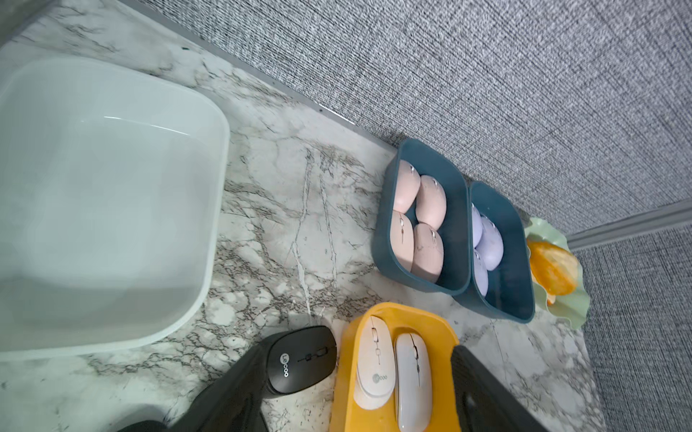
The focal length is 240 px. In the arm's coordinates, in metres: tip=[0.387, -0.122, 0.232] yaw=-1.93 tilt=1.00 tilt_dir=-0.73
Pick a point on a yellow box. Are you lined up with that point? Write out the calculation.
Yellow box: at (407, 320)
Where the gripper would land if lowered vertically: (257, 345)
Error right in the image ≈ 0.189 m
Error up in the image ≈ 0.028 m
Image right, in the arm's axes = (cos(yaw), sin(yaw)) = (cos(-1.93), sin(-1.93)) = (-0.352, -0.936)
Image up, in the arm's axes = (-sin(yaw), cos(yaw)) = (0.936, -0.352)
Move = error right * image right + error up * image up = 0.189 * (-0.352, -0.936) + 0.028 * (0.936, -0.352) = (-0.040, -0.187) m
Goal = tip + move = (0.387, -0.122) + (-0.040, -0.187) = (0.347, -0.309) m
Length of the move = sqrt((-0.040)^2 + (-0.187)^2) = 0.191 m
Lined up (within 0.02 m)? 0.191 >= 0.02, so no
